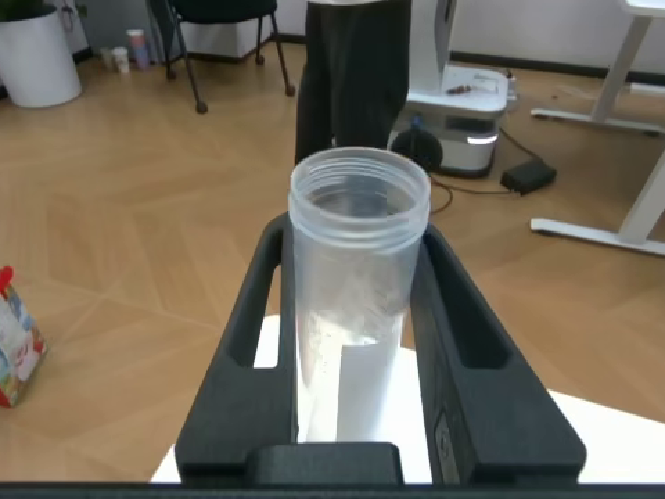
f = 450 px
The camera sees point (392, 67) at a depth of one hundred eight centimetres.
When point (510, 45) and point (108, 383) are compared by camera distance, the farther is point (510, 45).
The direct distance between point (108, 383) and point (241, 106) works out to one hundred sixty-one centimetres.
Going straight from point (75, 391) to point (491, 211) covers one hundred forty-one centimetres.
